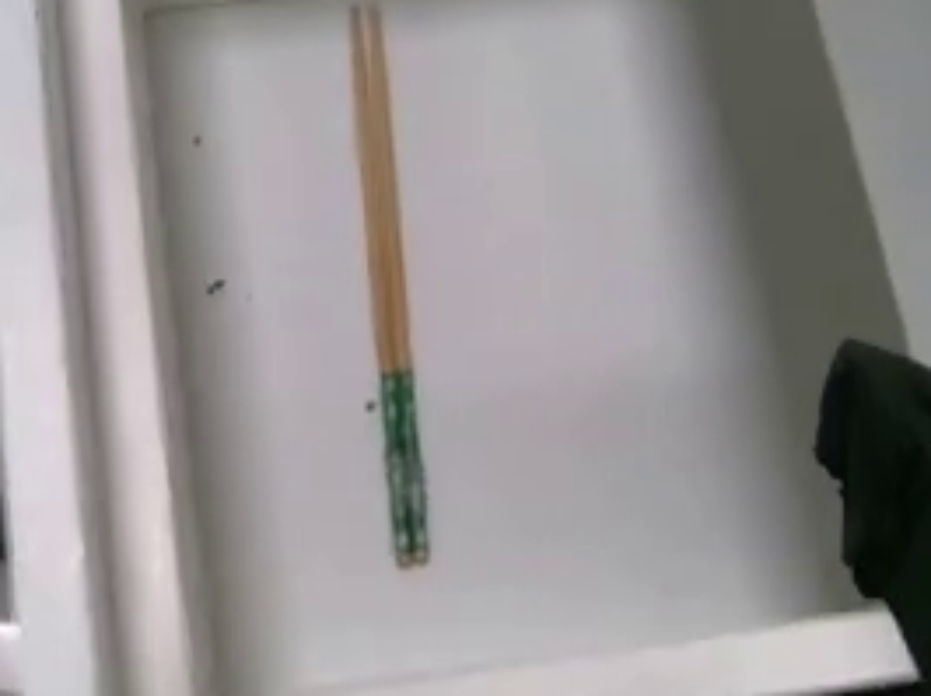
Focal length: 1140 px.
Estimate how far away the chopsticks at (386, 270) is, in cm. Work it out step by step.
Physical size: about 24.6 cm
Edge pixels: (362, 5), (413, 566)
Size in the image = sqrt((413 - 362)^2 + (566 - 5)^2) = 563 px
Distance from the camera = focal length * physical size / size in the image = 1140 * 24.6 / 563 = 49.8 cm
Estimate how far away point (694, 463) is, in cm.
45.0
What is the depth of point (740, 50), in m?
0.49
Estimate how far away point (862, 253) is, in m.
0.47
